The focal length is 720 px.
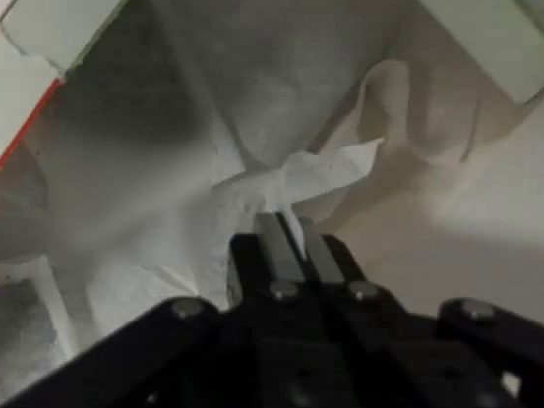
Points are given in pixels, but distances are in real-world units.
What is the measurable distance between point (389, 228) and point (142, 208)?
8.2 cm

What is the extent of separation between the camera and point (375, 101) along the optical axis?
0.245 meters

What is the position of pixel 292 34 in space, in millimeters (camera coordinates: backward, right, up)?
(-248, 7, 58)

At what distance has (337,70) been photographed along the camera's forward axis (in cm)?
25.9

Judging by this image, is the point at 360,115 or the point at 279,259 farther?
the point at 360,115

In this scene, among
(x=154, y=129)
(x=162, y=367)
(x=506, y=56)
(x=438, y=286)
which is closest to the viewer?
(x=162, y=367)

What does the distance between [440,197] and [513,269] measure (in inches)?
1.16

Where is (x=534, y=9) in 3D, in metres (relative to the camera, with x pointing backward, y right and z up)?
(-0.202, 0.068, 0.052)

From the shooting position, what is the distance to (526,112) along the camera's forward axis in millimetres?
218

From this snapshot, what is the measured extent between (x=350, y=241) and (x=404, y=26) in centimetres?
8.0

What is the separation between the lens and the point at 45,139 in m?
0.231

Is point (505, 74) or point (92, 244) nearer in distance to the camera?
point (505, 74)

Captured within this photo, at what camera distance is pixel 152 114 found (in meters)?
0.242

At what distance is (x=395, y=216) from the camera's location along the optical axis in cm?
23.7

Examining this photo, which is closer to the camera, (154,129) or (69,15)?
(69,15)

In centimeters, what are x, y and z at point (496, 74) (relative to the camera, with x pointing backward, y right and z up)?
(-20.2, 5.9, 3.5)

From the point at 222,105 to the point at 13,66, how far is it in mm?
96

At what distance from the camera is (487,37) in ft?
0.648

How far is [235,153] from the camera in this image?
254mm

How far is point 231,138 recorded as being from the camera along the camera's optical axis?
252 millimetres

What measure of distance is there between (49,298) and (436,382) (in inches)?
6.69

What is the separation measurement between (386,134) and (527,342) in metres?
0.123

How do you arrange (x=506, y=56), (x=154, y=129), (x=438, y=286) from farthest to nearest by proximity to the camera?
(x=154, y=129)
(x=438, y=286)
(x=506, y=56)
